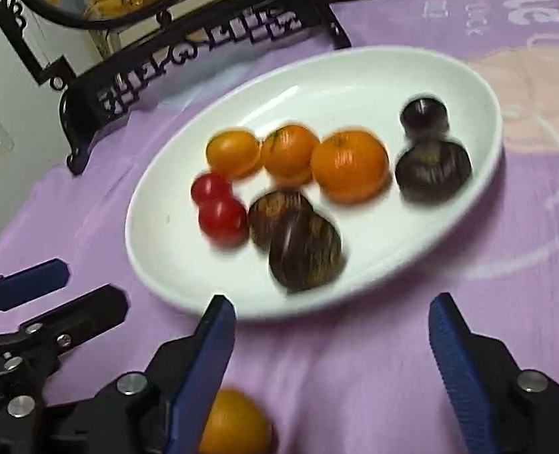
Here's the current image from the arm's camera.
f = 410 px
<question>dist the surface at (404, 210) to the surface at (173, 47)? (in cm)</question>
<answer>39.4cm.</answer>
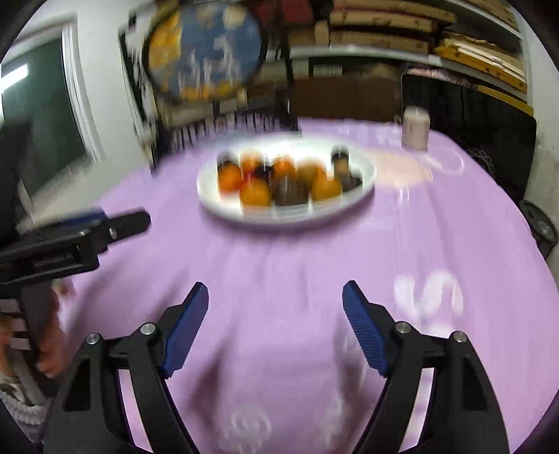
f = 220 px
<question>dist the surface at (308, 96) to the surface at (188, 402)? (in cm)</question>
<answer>123.5cm.</answer>
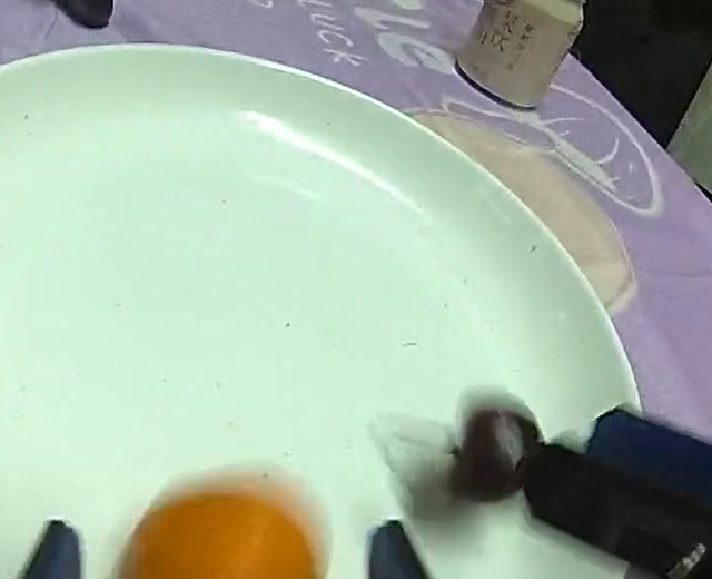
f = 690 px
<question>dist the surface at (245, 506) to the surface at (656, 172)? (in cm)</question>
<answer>43.9cm.</answer>
